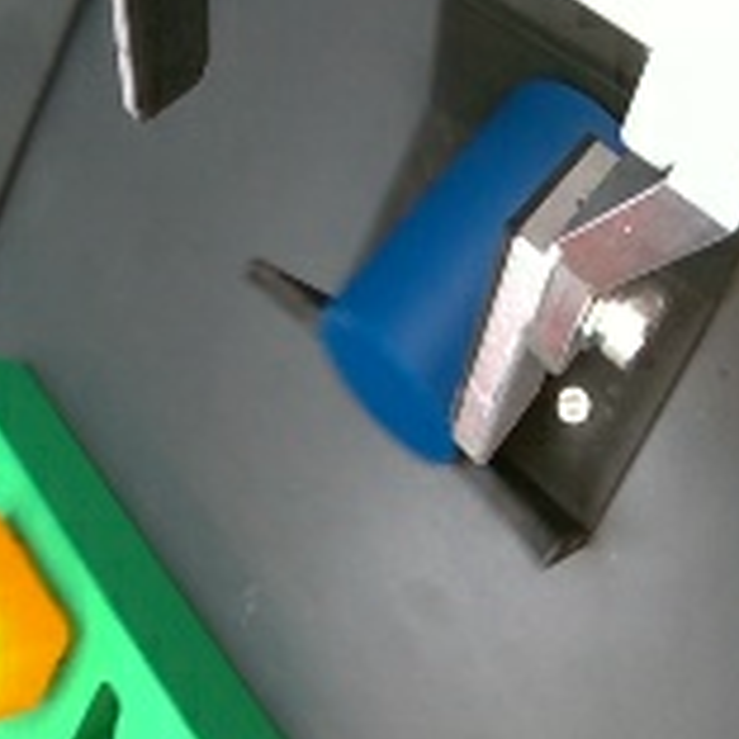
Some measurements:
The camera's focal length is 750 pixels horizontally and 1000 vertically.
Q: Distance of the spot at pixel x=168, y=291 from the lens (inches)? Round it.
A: Maybe 14 inches.
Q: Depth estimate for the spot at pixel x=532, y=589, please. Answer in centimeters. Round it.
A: It's roughly 28 centimeters from the lens.
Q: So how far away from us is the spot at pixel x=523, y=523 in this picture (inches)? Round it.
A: Approximately 9 inches.
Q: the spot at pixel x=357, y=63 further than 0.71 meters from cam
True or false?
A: false
